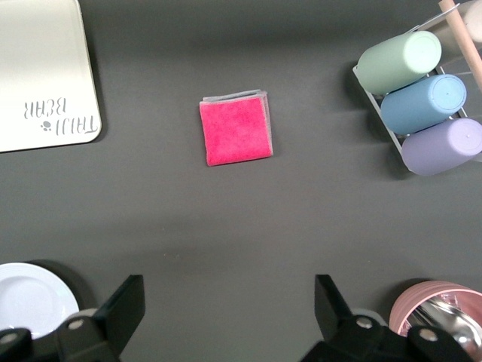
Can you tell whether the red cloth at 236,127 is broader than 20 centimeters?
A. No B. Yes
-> A.
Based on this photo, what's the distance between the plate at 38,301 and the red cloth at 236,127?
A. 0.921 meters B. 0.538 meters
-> B.
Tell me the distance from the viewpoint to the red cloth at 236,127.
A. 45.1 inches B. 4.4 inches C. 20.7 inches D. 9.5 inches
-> C.
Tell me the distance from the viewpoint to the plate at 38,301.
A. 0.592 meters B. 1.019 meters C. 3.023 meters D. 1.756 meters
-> A.
